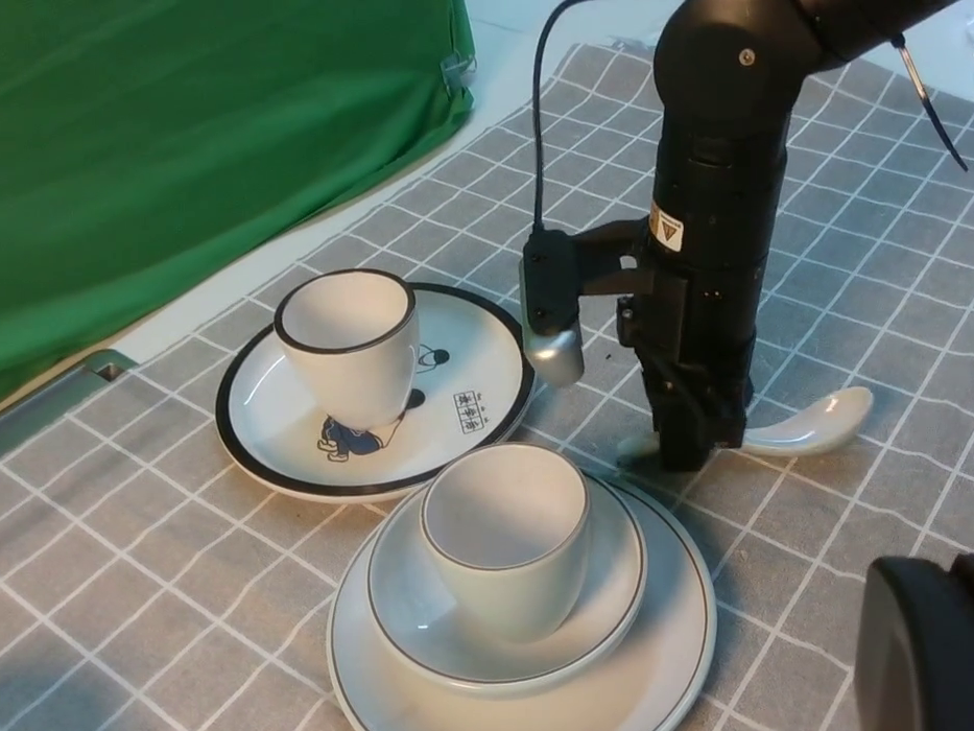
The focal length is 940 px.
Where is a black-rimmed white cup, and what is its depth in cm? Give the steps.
Pixel: (346, 320)
Endpoints: (326, 274), (396, 420)
Span in pixels = sqrt((396 - 326)**2 + (420 - 274)**2) = 162 px
Real span ~ 9.3 cm
Depth = focal length * real span / span in pixels = 940 * 9.3 / 162 = 54.0 cm
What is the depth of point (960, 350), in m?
0.599
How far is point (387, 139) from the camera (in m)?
0.797
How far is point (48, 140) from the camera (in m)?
0.579
